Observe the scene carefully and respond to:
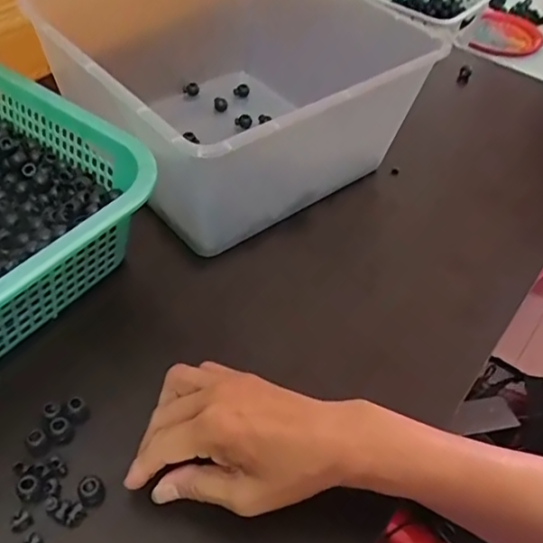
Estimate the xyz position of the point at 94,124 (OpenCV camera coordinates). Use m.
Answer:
(-0.146, -0.121, 0.457)

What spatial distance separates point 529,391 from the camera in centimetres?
78.0

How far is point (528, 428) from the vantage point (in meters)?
0.738

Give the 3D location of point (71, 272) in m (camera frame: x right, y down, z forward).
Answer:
(-0.151, 0.001, 0.421)

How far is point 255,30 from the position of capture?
675 millimetres

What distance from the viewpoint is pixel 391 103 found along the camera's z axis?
524 mm

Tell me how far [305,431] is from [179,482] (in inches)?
3.35

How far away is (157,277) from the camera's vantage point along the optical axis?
50.9cm

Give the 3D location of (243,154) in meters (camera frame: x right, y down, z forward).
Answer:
(-0.021, -0.084, 0.405)

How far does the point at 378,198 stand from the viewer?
602 mm

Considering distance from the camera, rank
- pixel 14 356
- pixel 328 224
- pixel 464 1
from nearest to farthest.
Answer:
pixel 14 356, pixel 328 224, pixel 464 1

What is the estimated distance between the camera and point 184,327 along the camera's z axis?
0.502m

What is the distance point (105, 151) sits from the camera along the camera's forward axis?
0.465 metres

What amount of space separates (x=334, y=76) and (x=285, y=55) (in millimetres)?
69

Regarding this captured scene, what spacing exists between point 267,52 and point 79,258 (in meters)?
0.392

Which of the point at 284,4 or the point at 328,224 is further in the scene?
the point at 284,4

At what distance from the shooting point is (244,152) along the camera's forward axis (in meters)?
0.406

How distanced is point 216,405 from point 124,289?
205 mm

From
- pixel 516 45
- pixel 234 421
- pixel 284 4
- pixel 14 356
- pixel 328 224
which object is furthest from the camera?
pixel 516 45

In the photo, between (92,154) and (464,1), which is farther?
(464,1)

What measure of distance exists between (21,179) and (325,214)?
29.1 cm

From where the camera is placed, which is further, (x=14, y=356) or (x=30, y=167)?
(x=30, y=167)

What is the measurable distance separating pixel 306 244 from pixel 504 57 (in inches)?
33.02
